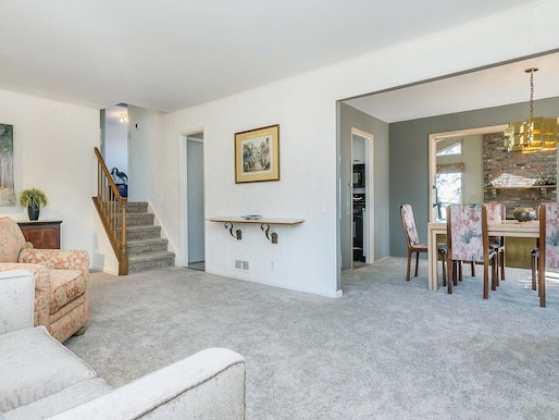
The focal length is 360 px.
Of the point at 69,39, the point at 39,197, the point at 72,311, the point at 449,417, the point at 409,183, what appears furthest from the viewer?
the point at 409,183

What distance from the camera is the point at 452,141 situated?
9.43 metres

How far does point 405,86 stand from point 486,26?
728mm

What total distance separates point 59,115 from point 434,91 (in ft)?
17.0

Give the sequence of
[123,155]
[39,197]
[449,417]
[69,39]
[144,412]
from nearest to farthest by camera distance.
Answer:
[144,412] < [449,417] < [69,39] < [39,197] < [123,155]

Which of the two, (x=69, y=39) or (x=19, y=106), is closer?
(x=69, y=39)

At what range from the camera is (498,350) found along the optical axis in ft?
8.20

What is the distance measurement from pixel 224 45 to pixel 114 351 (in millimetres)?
2703

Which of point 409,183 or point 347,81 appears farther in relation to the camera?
point 409,183

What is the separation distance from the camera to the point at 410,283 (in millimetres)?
4525

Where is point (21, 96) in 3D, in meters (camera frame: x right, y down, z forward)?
(-3.41, -1.49, 4.61)

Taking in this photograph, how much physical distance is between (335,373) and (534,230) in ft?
9.49

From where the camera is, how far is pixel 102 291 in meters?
4.02

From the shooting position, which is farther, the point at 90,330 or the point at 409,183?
the point at 409,183

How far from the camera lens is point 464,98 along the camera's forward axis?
5383 mm

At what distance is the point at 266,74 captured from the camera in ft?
13.5

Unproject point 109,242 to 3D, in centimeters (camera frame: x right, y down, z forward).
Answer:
(-250, 47, 516)

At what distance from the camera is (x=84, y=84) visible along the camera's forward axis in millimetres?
4227

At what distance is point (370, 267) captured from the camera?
5660 mm

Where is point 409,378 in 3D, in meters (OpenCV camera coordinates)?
(0.74, 0.96, 2.09)

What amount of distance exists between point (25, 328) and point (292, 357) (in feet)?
4.97

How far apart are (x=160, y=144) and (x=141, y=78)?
1.90 meters

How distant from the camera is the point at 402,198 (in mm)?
6665
